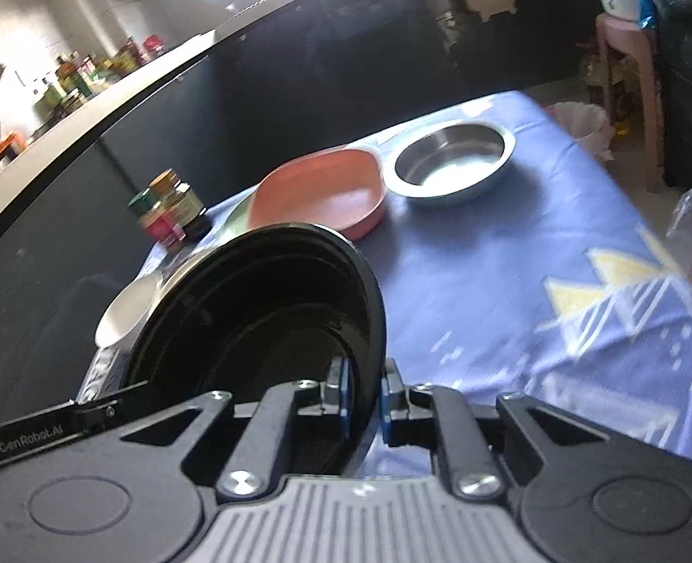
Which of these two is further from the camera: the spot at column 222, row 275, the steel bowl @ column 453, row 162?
steel bowl @ column 453, row 162
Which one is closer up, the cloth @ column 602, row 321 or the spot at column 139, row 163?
cloth @ column 602, row 321
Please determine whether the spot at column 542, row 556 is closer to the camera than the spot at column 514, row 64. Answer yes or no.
Yes
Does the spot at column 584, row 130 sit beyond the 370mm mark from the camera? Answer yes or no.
Yes
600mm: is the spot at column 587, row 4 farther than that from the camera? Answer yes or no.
Yes
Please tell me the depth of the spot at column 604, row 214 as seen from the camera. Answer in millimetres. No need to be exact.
252
